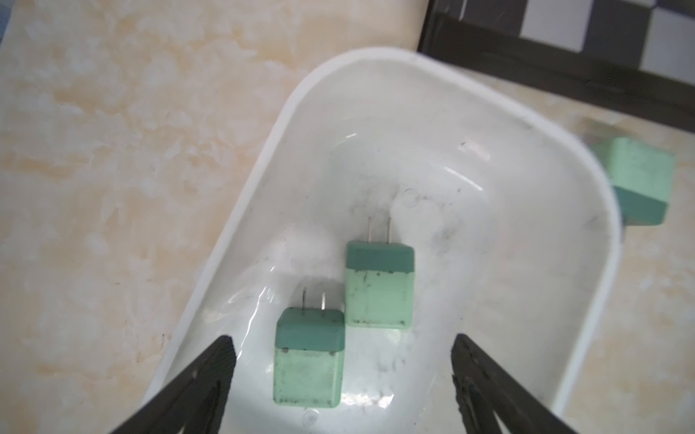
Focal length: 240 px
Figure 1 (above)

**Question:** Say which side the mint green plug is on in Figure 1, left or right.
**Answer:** right

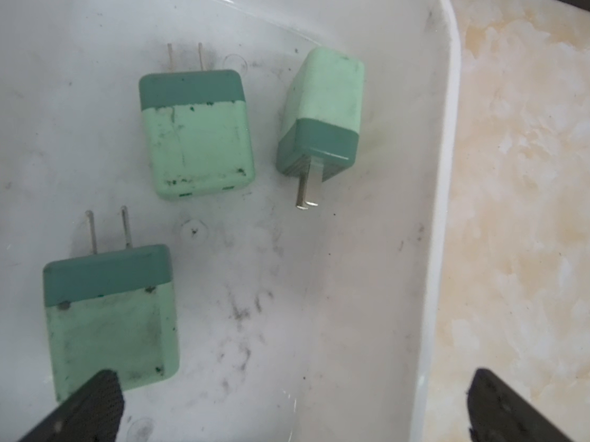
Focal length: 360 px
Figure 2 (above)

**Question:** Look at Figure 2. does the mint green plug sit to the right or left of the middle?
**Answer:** left

